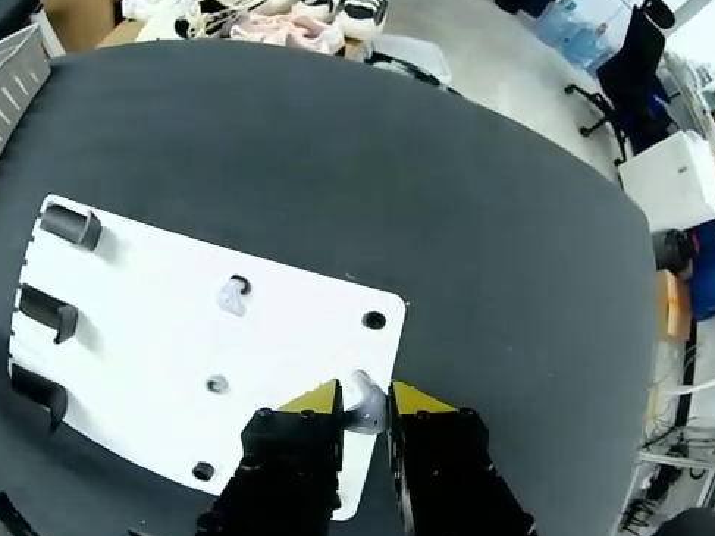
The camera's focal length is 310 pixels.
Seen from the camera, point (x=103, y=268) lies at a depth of 15.6 cm.
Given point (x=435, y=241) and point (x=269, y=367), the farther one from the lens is point (x=435, y=241).
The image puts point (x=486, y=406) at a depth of 19.6 cm.
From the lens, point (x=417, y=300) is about 20.1 cm away.
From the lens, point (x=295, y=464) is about 6.8 cm away.
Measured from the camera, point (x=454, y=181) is 22.6 cm away.
